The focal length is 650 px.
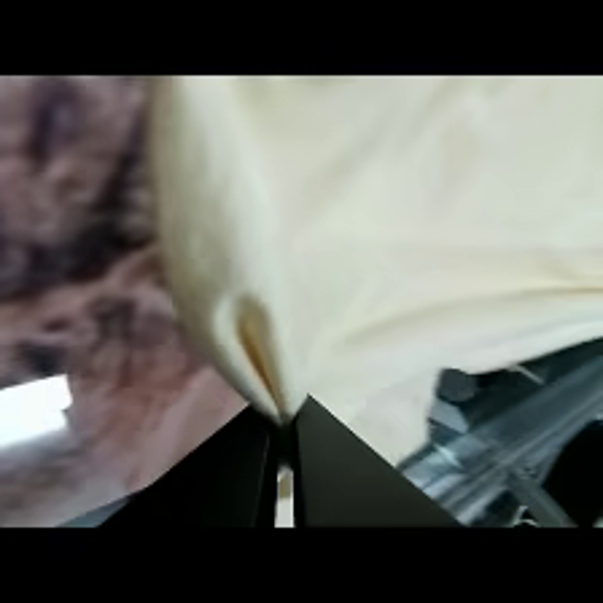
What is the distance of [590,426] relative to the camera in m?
0.735
